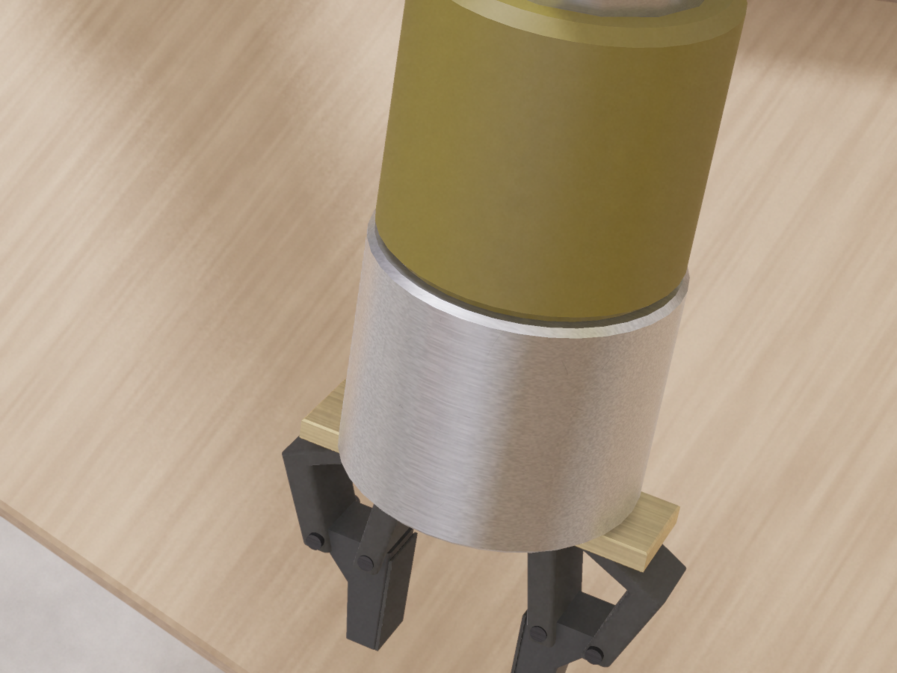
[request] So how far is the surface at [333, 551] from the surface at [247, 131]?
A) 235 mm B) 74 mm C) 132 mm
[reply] A
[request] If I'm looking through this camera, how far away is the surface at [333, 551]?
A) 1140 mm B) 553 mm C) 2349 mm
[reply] B
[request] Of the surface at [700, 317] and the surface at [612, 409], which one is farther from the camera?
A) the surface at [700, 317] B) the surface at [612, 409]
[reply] A
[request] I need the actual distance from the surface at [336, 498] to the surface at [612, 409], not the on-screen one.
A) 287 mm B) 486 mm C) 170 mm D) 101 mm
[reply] D
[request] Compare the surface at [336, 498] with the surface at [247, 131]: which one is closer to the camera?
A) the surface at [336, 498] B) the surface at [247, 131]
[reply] A
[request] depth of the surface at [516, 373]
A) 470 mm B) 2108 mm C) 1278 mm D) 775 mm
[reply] A
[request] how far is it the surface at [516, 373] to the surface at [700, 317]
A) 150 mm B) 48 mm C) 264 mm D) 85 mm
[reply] C
